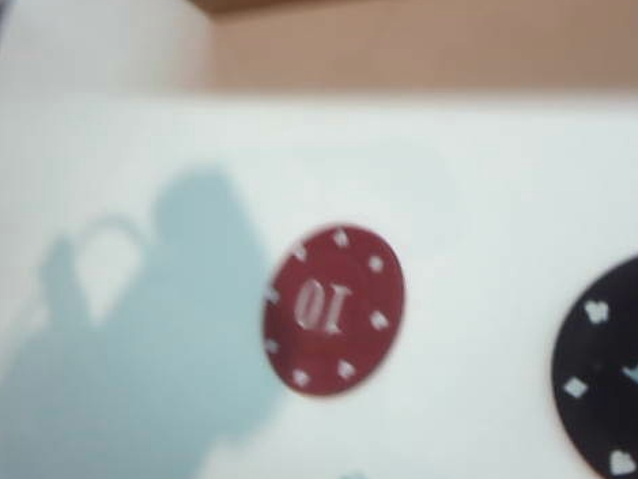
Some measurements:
**Question:** How far into the scene is point column 359, row 202, counting from the camera?
**Answer:** Roughly 144 mm.

**Question:** Work out how far point column 482, row 468 is from the camera's viewpoint.
**Answer:** It's 105 mm away.

**Question:** If I drew a straight line from point column 482, row 468 to point column 461, row 44, how long would it be?
**Answer:** That's roughly 88 mm.

